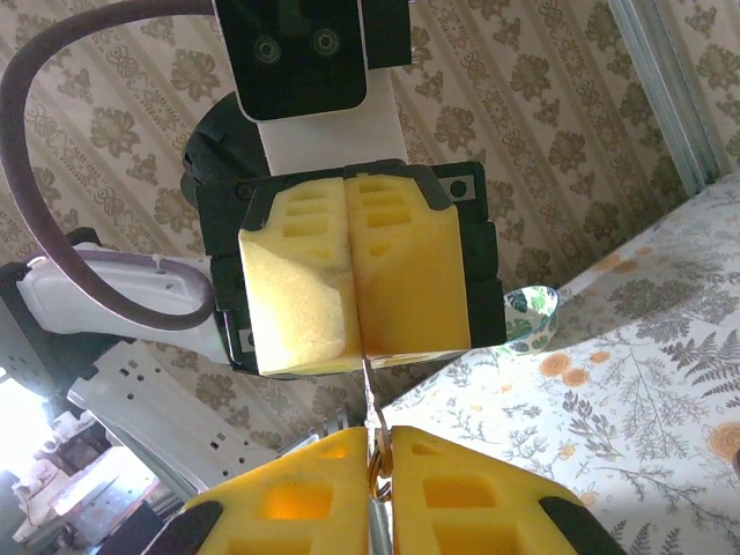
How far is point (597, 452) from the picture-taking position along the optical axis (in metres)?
0.432

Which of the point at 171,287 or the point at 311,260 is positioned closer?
the point at 311,260

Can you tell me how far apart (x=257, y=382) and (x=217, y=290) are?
64.1cm

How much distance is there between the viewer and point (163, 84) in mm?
632

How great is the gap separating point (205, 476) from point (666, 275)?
0.593m

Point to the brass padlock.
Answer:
(376, 463)

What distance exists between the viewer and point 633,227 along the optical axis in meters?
0.788

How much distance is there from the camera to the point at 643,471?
39.1 cm

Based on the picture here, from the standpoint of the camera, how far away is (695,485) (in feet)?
1.176

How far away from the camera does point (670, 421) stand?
415 mm

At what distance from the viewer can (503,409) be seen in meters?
0.557

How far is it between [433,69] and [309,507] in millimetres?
708

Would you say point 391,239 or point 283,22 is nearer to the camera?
point 391,239

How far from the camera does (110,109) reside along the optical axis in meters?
0.630

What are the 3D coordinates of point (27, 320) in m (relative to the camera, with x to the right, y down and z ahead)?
(-0.255, 0.032, 0.328)

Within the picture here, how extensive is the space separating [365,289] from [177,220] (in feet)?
2.208

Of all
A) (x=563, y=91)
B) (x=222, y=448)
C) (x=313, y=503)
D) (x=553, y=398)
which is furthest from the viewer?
(x=563, y=91)

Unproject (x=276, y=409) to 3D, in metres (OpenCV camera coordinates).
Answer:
(-0.166, 0.228, 0.776)
